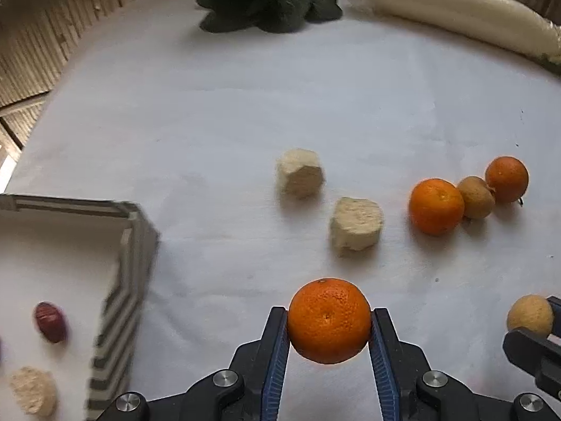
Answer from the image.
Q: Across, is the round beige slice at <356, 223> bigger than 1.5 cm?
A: yep
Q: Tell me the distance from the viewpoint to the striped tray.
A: about 16.1 cm
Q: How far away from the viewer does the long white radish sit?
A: about 27.8 cm
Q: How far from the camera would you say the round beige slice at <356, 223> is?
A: about 17.2 cm
